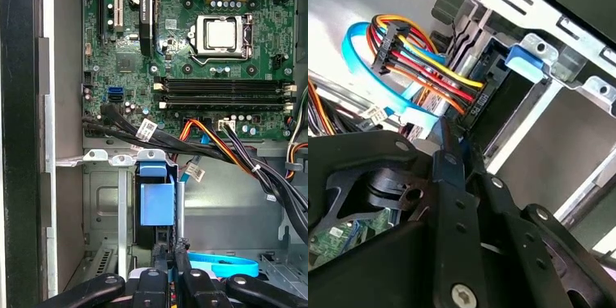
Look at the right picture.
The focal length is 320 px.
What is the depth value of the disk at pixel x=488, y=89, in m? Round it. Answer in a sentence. The disk at pixel x=488, y=89 is at a depth of 0.15 m.
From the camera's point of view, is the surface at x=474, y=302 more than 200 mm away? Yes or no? No.
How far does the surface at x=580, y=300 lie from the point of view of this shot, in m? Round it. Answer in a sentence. The distance from the camera to the surface at x=580, y=300 is 0.10 m.
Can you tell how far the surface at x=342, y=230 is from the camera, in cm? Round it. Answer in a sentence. The camera is separated from the surface at x=342, y=230 by 35 cm.
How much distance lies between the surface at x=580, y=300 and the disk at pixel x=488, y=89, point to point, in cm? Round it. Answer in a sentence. distance from the surface at x=580, y=300 to the disk at pixel x=488, y=89 is roughly 9 cm
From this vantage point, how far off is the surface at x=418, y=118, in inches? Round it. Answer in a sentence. From the lens, the surface at x=418, y=118 is about 6 in away.
